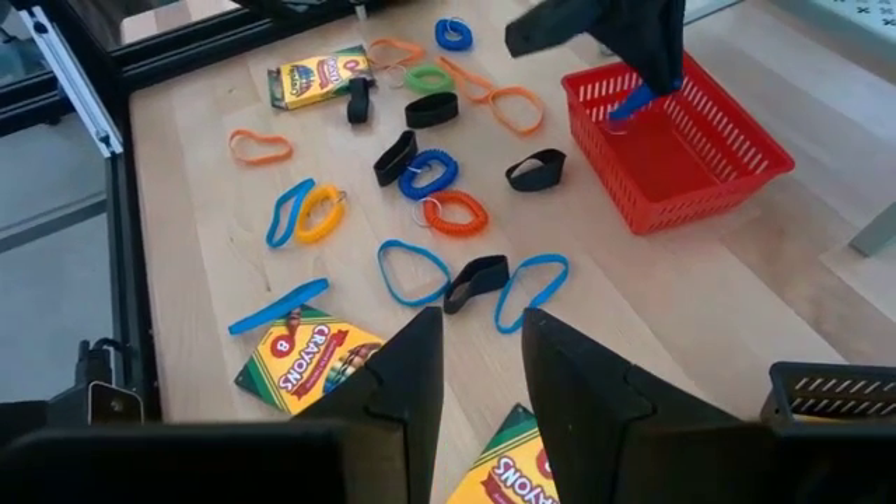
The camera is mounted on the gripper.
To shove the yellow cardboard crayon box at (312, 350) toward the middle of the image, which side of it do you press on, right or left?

left

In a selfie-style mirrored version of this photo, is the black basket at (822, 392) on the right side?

no

